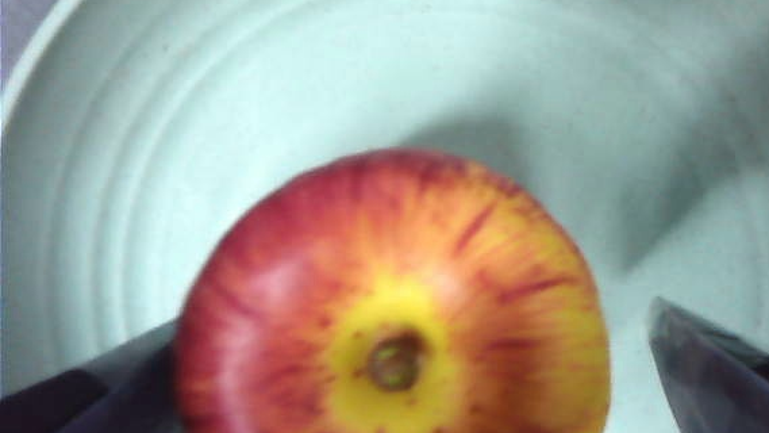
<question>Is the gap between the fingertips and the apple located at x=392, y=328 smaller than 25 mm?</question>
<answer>nope</answer>
